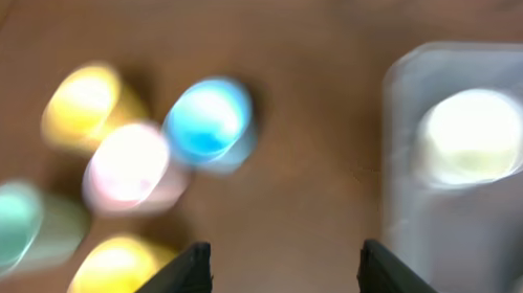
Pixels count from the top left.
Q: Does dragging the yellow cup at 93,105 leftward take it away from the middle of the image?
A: yes
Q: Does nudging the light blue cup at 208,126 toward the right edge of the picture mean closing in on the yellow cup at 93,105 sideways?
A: no
